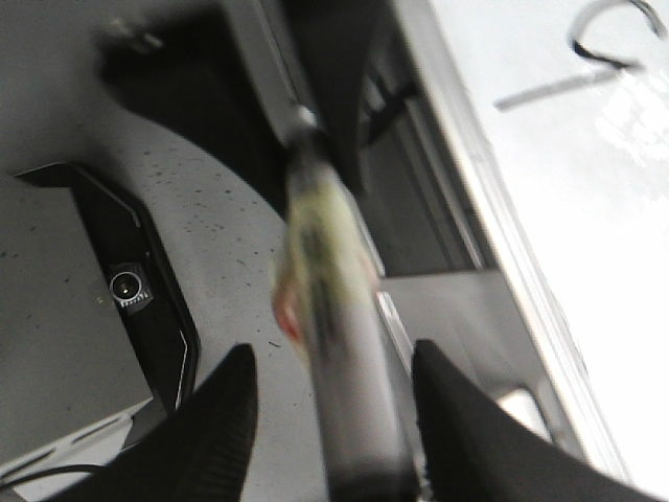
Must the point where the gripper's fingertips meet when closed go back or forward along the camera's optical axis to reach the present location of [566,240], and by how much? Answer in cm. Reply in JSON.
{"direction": "forward", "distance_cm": 15.1}

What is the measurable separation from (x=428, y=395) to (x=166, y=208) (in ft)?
3.342

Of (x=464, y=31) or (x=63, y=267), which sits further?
(x=63, y=267)

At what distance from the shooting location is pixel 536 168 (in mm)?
268

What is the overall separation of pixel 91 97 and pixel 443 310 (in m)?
0.882

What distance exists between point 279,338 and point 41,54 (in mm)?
744

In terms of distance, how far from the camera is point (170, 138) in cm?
107.2

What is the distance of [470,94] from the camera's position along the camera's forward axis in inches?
10.97

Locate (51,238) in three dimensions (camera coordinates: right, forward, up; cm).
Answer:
(-40.1, 72.1, 0.1)

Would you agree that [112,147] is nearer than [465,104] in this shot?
No

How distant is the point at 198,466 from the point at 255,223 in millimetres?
1029

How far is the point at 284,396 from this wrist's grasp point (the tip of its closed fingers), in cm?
100.2

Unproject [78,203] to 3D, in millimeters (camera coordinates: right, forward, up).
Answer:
(-442, 877, 62)

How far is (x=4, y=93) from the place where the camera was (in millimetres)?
1007

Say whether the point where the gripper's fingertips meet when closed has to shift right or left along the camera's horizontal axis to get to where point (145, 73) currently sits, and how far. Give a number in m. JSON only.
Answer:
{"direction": "left", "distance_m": 0.038}

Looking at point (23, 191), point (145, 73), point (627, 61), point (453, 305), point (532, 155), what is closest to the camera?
point (145, 73)

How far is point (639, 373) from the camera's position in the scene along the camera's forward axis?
0.263 metres

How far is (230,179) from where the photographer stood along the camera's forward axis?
1088 millimetres

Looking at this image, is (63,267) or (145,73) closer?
(145,73)

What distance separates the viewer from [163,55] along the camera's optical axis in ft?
0.322

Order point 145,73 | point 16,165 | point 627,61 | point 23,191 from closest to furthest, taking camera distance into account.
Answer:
point 145,73, point 627,61, point 23,191, point 16,165

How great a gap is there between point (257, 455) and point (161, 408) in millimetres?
261

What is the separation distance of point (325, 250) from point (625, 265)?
204 mm

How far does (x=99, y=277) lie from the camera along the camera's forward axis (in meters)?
0.814

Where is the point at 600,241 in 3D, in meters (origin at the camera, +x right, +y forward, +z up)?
(0.131, 0.259, -0.001)

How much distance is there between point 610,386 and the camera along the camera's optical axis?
0.273 m

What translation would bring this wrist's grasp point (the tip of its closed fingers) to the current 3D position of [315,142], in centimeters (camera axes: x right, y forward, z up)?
(-0.7, 2.1, 5.8)
